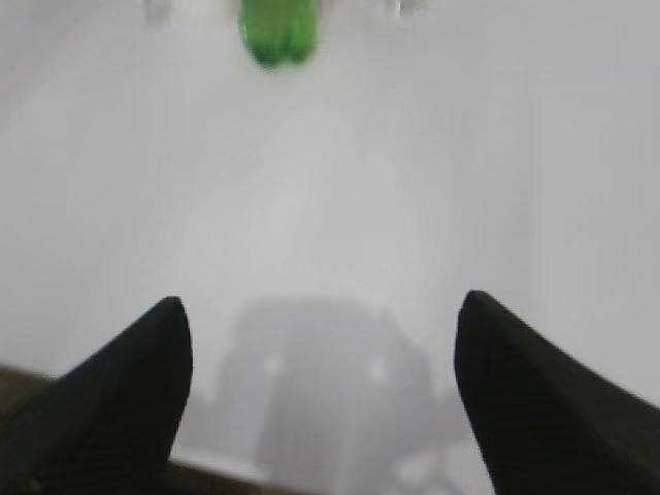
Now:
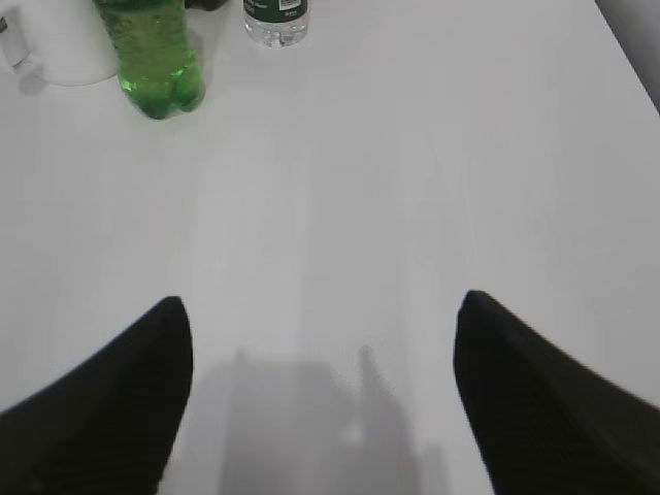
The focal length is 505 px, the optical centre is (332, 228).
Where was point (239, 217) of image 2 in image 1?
[326, 181]
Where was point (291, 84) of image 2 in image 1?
[402, 55]
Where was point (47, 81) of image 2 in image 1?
[172, 13]
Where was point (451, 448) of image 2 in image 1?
hidden
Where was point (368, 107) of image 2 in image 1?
[476, 93]
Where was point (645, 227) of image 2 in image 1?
out of view
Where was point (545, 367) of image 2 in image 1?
on the gripper
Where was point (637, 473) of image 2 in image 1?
on the gripper
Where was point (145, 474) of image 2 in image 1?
on the gripper
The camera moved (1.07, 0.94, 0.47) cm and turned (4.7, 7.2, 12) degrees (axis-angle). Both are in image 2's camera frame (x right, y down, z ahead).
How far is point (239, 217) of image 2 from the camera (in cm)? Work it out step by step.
In image 1: (326, 181)
Lens distortion: small
With the camera's turn undone = (326, 181) rotated by (-4.7, -7.2, -12) degrees = (257, 231)
Disparity in x = 257 - 239 = 18 px
Pixels from centre = 257 - 332 = -75 px
Depth = (focal length × move right - pixels from centre × move ahead) / disparity = (505 × 1.07 - (-75) × 0.47) / 18 = (540.35 - (-35.25)) / 18 = 575.6 / 18 = 32.0 cm
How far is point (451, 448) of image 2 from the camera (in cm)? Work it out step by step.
In image 1: hidden, so can't triangulate
Depth ≈ 25.3 cm
